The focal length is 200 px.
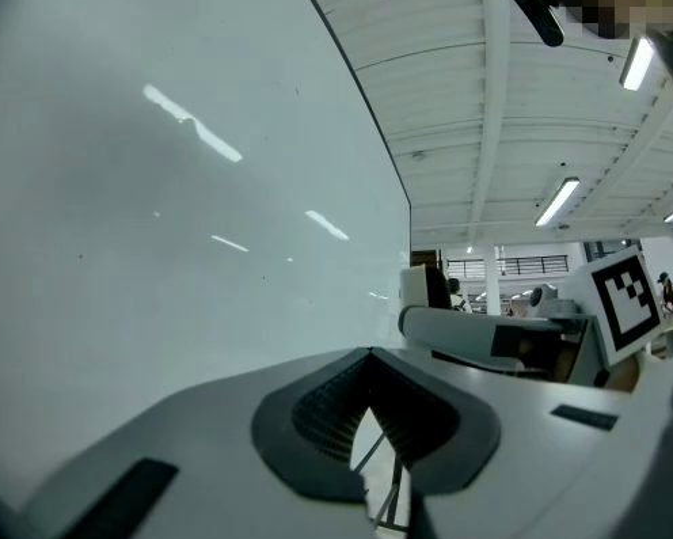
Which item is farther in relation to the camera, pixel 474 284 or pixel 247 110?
pixel 474 284

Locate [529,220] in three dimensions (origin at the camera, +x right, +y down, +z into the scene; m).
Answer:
(2.978, -0.722, 2.278)

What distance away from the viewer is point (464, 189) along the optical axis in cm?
217.0

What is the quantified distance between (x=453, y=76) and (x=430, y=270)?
1.896 m

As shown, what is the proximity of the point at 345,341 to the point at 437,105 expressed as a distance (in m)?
1.991

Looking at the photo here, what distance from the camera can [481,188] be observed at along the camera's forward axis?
6.600ft

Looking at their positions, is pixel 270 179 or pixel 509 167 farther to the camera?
pixel 509 167

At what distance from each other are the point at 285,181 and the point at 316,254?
10.2 cm

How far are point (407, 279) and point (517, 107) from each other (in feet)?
6.963

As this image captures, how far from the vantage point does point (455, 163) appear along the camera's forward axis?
1851 millimetres

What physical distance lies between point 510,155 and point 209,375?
8.548 feet

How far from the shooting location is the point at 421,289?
0.139 meters

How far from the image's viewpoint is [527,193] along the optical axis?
1.843 metres

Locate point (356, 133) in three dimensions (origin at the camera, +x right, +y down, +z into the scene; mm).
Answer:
(33, -276, 364)

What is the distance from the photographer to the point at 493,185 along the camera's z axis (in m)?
1.928

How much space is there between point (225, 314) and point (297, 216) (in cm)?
13.4

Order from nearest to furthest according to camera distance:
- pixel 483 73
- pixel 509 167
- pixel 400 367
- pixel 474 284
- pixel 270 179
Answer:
pixel 400 367 → pixel 270 179 → pixel 483 73 → pixel 509 167 → pixel 474 284

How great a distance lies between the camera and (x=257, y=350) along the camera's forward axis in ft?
0.631

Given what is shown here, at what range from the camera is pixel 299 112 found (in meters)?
0.224

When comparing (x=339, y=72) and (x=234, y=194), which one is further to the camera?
(x=339, y=72)

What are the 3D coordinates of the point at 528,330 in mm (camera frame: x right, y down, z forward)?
(105, 37, 83)

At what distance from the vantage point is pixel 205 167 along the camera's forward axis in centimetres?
14.2

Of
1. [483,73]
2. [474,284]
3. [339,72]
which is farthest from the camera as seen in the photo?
[474,284]
